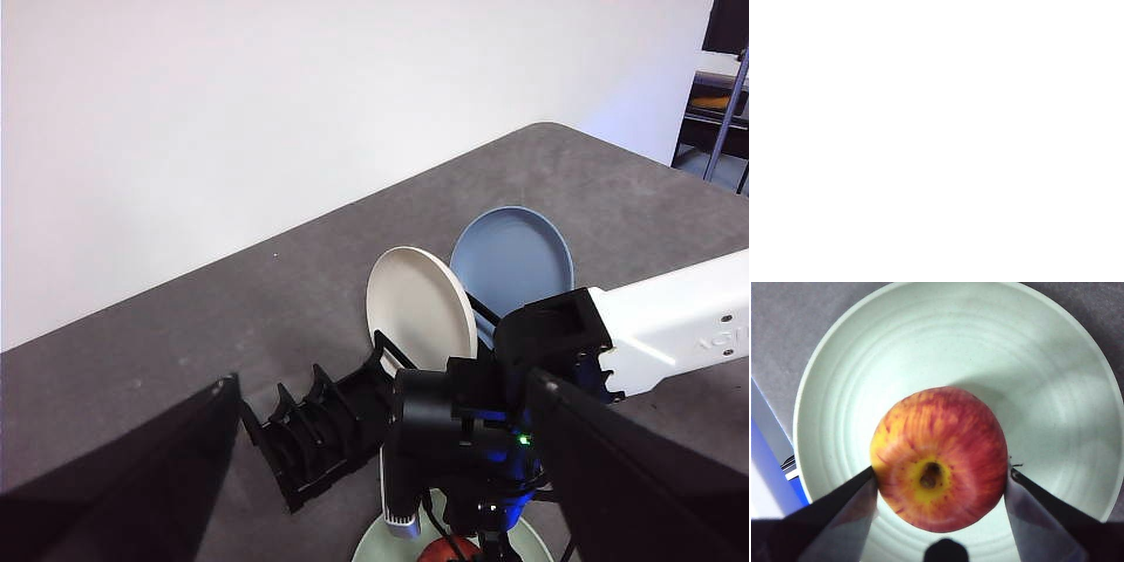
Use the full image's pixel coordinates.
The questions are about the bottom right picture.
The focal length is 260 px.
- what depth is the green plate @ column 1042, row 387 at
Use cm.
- 16.3 centimetres
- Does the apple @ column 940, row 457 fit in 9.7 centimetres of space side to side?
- Yes
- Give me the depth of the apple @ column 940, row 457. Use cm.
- 10.9 centimetres
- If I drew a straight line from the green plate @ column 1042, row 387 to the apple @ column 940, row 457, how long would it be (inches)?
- 3.6 inches
